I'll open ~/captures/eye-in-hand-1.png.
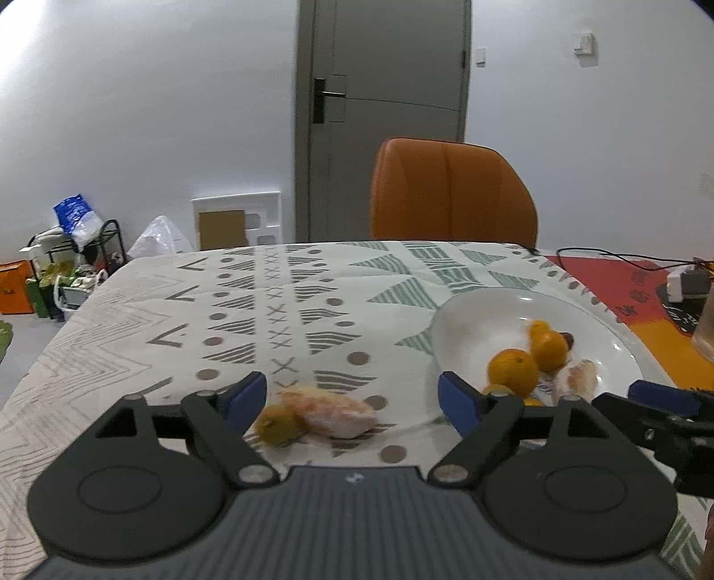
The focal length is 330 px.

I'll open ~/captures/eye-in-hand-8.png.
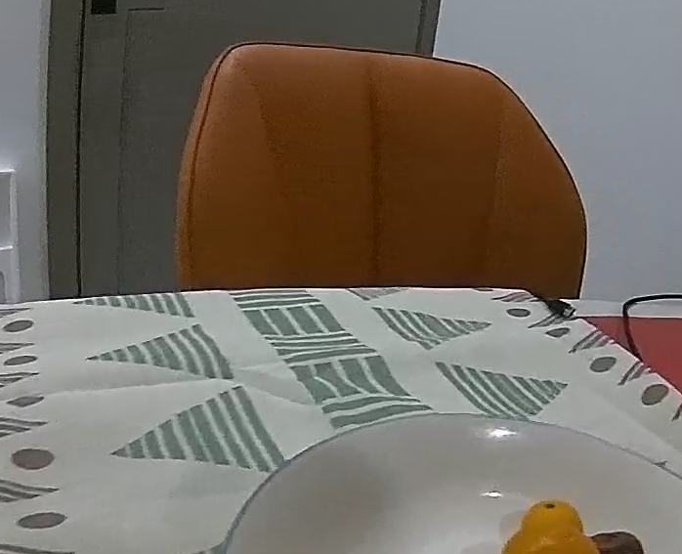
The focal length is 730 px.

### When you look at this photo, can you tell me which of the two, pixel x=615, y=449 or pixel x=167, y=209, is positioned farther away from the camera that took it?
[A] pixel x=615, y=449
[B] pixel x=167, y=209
B

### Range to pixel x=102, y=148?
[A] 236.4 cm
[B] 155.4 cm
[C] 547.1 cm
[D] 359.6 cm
B

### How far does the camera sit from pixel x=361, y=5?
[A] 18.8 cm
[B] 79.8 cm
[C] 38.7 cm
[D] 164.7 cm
D

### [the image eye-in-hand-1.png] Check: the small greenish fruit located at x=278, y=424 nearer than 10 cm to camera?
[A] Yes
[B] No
B

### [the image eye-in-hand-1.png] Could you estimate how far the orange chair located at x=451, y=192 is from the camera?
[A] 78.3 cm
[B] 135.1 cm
A

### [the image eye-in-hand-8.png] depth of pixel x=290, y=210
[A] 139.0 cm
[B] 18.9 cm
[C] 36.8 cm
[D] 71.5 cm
D

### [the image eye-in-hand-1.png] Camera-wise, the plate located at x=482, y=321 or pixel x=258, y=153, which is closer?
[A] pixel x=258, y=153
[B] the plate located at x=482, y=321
B

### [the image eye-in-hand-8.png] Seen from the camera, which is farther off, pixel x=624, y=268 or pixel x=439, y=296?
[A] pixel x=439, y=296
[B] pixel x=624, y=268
B

